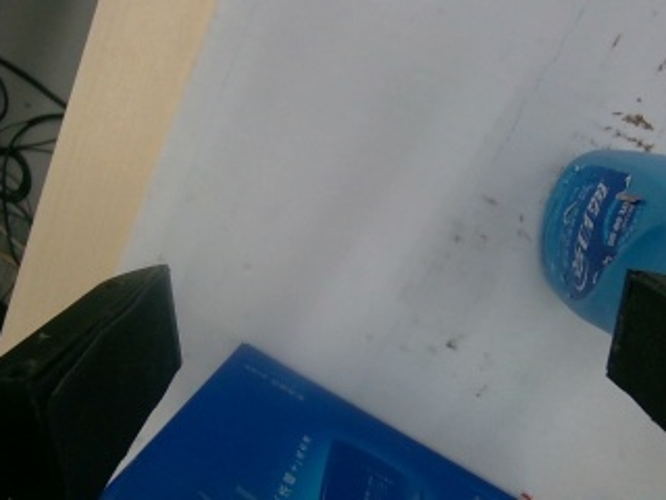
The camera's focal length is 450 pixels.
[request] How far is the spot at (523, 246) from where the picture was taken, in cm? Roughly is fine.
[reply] 29cm
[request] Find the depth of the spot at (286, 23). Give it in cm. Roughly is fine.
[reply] 29cm
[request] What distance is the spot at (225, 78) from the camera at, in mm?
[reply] 305mm
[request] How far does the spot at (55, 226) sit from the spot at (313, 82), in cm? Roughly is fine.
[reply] 25cm
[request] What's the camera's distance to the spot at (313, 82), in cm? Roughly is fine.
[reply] 29cm
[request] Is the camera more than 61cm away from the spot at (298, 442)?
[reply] no
